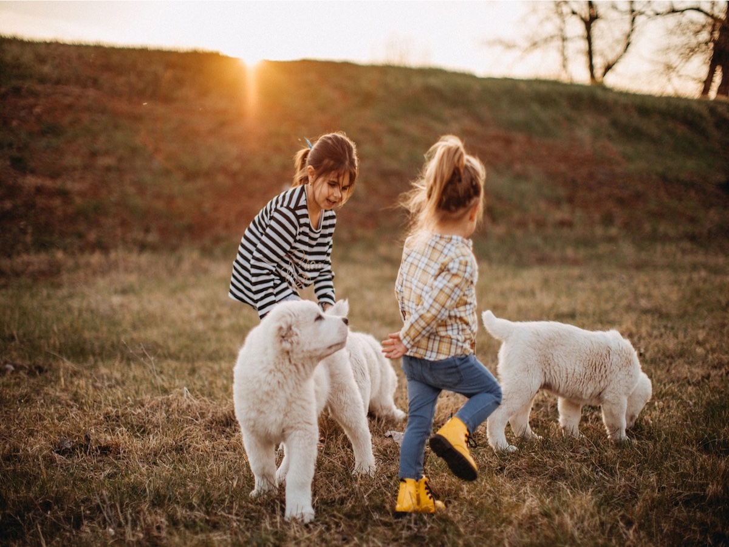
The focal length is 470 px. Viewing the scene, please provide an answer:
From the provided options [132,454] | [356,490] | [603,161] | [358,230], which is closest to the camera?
[356,490]

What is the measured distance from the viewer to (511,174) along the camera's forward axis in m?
22.4

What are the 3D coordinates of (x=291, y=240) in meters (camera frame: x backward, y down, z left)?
(-3.90, -0.27, 0.61)

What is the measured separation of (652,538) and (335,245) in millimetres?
14800

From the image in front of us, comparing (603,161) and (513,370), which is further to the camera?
(603,161)

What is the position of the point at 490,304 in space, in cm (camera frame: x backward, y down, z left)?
(-1021, 68, -273)

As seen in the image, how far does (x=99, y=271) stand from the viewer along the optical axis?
43.1 feet

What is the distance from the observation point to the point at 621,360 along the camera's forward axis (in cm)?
434

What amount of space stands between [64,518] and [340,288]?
928 centimetres

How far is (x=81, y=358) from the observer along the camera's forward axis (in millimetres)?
6820

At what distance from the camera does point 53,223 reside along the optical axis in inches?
606

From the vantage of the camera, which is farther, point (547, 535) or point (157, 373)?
point (157, 373)

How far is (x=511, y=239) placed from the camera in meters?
18.1

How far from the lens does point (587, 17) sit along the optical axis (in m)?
32.7

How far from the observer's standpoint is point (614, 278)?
12.9 meters

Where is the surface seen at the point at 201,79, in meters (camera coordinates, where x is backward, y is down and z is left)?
(-23.83, -9.79, 8.20)

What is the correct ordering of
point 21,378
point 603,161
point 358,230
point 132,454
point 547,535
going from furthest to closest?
point 603,161, point 358,230, point 21,378, point 132,454, point 547,535

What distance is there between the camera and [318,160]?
12.8ft

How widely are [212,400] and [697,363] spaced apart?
6.03 m

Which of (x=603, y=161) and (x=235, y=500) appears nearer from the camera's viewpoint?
(x=235, y=500)

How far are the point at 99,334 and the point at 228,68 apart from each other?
2113 centimetres

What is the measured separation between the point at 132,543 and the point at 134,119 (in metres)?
21.6

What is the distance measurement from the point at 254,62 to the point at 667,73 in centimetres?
2036
